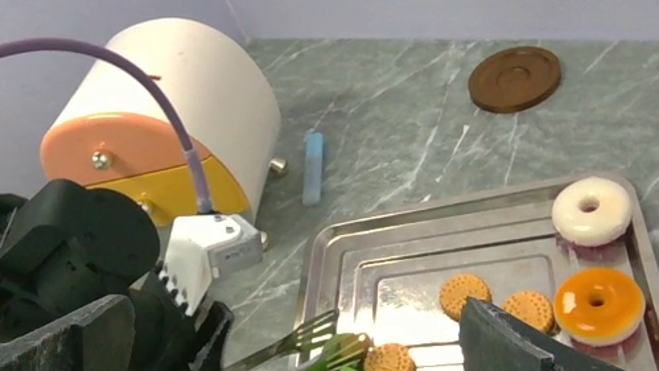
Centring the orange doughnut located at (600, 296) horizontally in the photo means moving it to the left.
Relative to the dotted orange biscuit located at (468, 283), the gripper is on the left.
